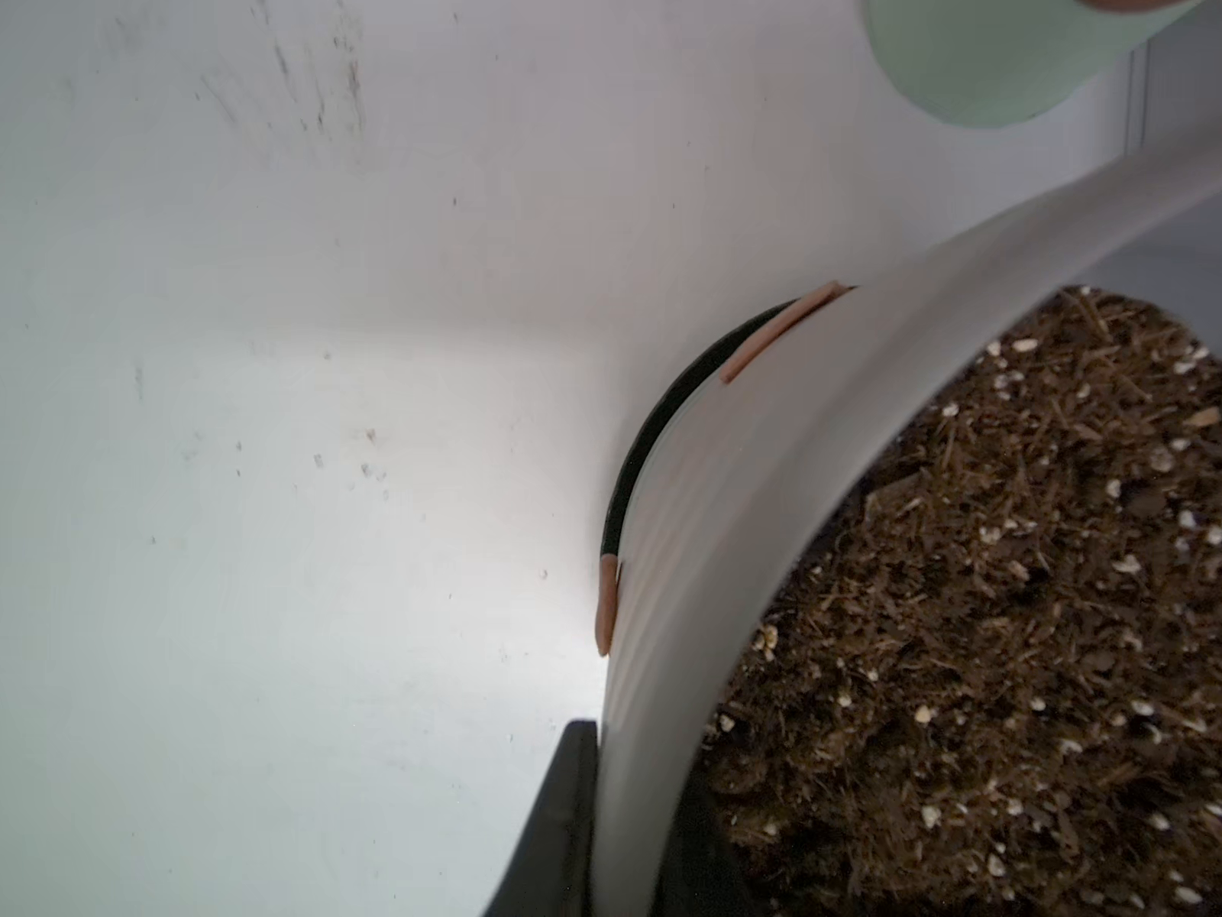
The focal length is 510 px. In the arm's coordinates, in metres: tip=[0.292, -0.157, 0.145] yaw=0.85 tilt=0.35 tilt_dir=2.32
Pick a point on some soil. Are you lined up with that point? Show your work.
Soil: pixel (1038, 711)
Going straight down, the gripper lands at: (626, 743)
Offset right in the image ≈ 0.119 m
Offset up in the image ≈ -0.025 m (measured parallel to the ground, though from here the point appears above the landing spot)
Image right, in the arm's axes = (cos(yaw), sin(yaw)) = (cos(0.85), sin(0.85)) = (0.660, 0.751)
Image up, in the arm's axes = (-sin(yaw), cos(yaw)) = (-0.751, 0.660)
Move = offset right × image right + offset up × image up = 0.119 × (0.660, 0.751) + (-0.025) × (-0.751, 0.660) = (0.097, 0.073) m
Goal = tip + move = (0.292, -0.157) + (0.097, 0.073) = (0.389, -0.084) m
Distance to move = √(0.097² + 0.073²) = 0.121 m
Lined up (within 0.02 m)? 0.121 ≥ 0.02, so no
